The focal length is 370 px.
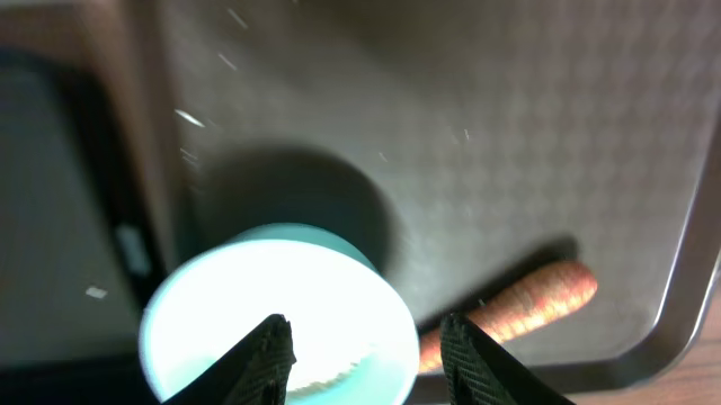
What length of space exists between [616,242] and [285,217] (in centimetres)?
18.9

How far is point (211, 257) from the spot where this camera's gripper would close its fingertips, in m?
0.086

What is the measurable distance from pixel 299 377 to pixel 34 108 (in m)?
0.193

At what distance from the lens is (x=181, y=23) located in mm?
159

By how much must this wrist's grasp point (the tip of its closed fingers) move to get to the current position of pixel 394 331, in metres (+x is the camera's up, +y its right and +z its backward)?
(-0.031, 0.017, -0.090)

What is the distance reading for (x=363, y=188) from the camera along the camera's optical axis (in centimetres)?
18.9

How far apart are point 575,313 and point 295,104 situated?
0.205 m

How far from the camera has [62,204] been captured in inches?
7.11

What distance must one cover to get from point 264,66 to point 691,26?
0.672ft

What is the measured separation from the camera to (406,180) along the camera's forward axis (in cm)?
18.9

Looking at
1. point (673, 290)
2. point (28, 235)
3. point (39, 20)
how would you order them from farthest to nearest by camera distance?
point (673, 290) → point (28, 235) → point (39, 20)

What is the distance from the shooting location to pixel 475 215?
7.81 inches

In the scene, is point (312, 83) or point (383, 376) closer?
point (312, 83)

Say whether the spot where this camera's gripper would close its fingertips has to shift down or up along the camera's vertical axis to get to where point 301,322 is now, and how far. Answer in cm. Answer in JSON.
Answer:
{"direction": "down", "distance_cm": 3.3}

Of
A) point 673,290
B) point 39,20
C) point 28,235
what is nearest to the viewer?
point 39,20

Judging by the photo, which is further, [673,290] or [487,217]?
[673,290]

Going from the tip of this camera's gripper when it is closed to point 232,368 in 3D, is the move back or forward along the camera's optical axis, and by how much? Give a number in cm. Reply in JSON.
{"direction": "back", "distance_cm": 3.1}

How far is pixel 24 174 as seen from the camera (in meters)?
0.175

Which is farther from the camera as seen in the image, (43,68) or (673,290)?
(673,290)

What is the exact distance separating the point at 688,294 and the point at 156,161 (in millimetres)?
306

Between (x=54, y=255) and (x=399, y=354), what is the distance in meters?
0.186

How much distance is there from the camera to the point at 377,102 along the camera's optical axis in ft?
0.579

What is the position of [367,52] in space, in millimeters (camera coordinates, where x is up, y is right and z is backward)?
(70, 2, -169)

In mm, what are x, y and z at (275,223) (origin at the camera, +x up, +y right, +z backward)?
(-11, -46, -192)

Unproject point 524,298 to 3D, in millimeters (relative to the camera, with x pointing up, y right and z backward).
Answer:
(-51, 85, -193)

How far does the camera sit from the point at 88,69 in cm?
16.3

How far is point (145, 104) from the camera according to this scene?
169mm
